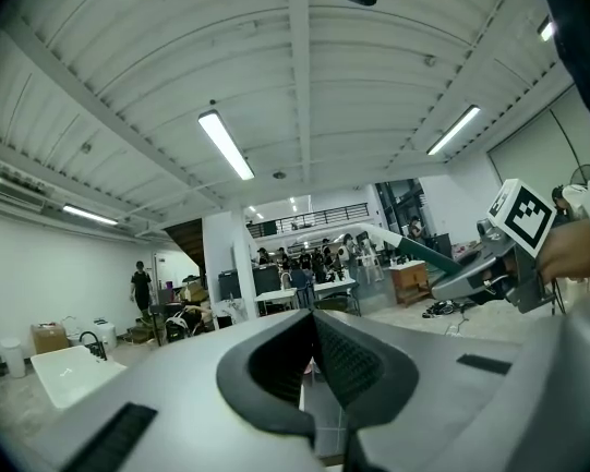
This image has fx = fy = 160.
The distance from the camera to the spot at (407, 286) is 2.62 meters.
Measured in 3D, the distance from the spot at (191, 224) to the spot at (266, 224) is 3.06 meters.
Out of the spot at (266, 224) and the spot at (382, 120), the one further from the camera is the spot at (266, 224).
Of the spot at (191, 224) and the spot at (242, 99), the one with the larger depth is the spot at (191, 224).
The distance between the lens and the spot at (424, 305) is 2.34 meters.
The camera's distance to the spot at (407, 162) comes out to 3.11 meters.
